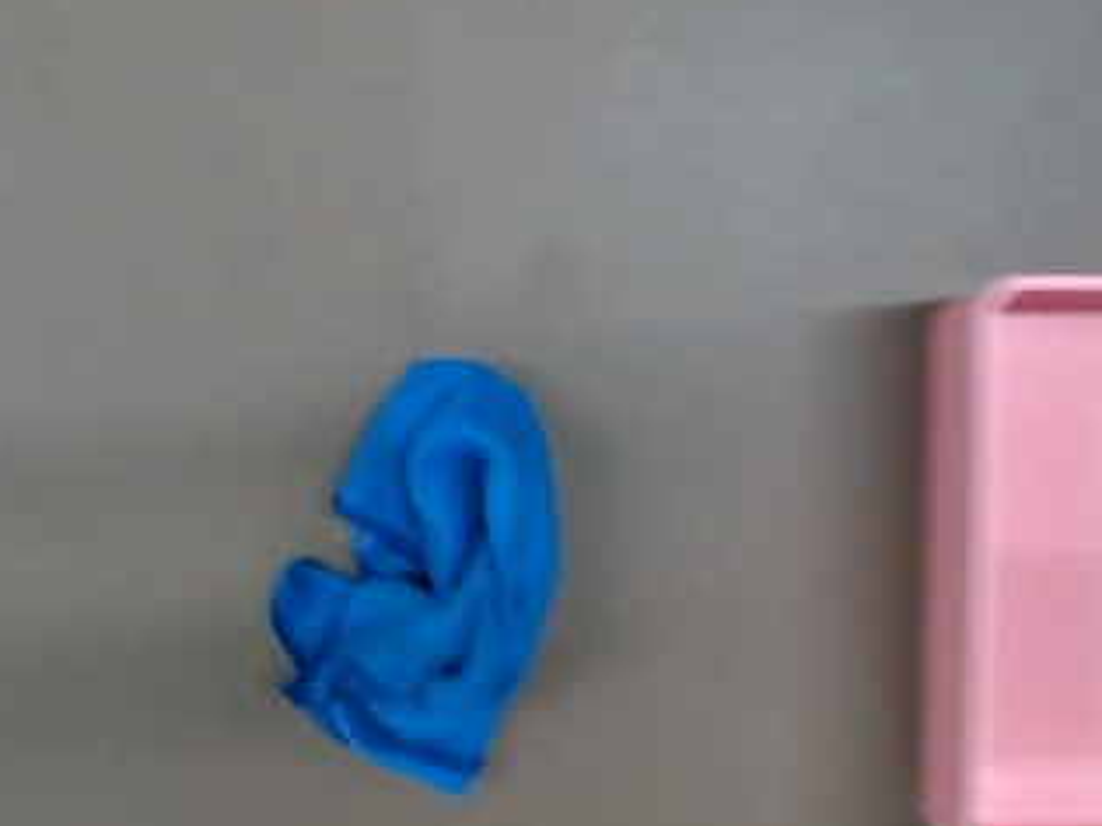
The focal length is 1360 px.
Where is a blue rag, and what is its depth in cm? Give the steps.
Pixel: (414, 645)
Edges: (348, 744), (514, 386)
Apparent size = √((514 - 348)² + (744 - 386)²) = 395 px
Actual size ≈ 15.0 cm
Depth = focal length · actual size / apparent size = 1360 · 15.0 / 395 = 51.6 cm
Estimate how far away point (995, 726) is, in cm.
55.4
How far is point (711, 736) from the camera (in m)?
0.555
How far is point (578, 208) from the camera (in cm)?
53.1
